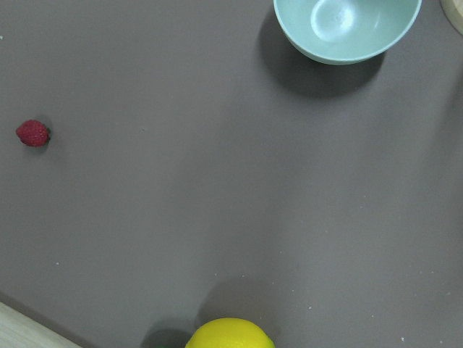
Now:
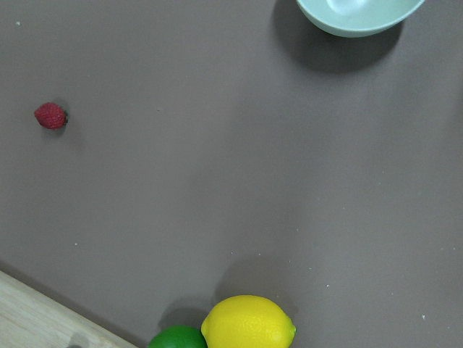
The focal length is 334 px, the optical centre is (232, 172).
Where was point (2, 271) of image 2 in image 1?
out of view
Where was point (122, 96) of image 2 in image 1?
[107, 114]
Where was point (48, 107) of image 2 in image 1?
[30, 125]
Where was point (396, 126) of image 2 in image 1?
[378, 151]
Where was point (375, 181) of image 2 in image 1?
[356, 205]
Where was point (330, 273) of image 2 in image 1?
[312, 295]
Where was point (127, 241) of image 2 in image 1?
[110, 261]
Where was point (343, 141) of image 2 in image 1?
[326, 165]
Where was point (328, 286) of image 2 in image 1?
[310, 308]
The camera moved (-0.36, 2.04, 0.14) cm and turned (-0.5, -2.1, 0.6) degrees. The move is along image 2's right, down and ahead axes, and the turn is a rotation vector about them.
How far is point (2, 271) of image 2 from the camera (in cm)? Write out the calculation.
Same point in image 1: out of view, so can't triangulate
Depth by eye ≈ 42.2 cm
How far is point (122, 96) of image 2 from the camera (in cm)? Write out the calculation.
Same point in image 1: (107, 114)
Lens distortion: small
Without the rotation = (107, 114) rotated by (0.5, 2.1, -0.6) degrees = (120, 113)
Shift in y = 113 − 96 = 17 px
Pixels from centre = 113 − 172 = -59 px
Depth = (focal length × move down − pixels from centre × move ahead) / shift = (334 × 2.04 − (-59) × 0.14) / 17 = (681.36 − (-8.26)) / 17 = 689.62 / 17 = 40.6 cm
